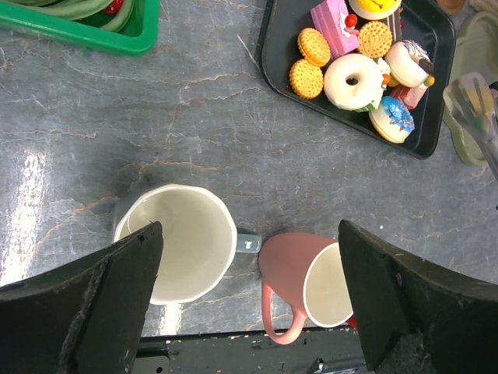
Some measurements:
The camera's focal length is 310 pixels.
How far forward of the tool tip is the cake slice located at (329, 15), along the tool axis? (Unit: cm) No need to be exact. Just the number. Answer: 31
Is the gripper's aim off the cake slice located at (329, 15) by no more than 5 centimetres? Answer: no
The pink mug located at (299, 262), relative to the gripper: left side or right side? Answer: right
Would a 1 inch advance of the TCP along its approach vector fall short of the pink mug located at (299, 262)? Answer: yes
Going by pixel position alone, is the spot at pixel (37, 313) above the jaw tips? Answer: no
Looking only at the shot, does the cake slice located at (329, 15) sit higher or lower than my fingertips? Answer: higher
